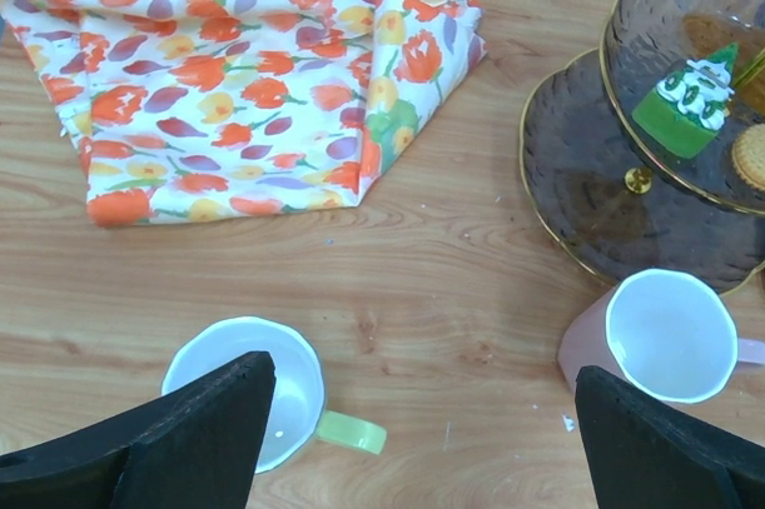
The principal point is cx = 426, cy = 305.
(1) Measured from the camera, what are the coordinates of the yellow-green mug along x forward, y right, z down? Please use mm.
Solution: [290, -65, 63]
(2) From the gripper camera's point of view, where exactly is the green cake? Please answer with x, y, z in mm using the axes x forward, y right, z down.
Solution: [324, 153, -116]
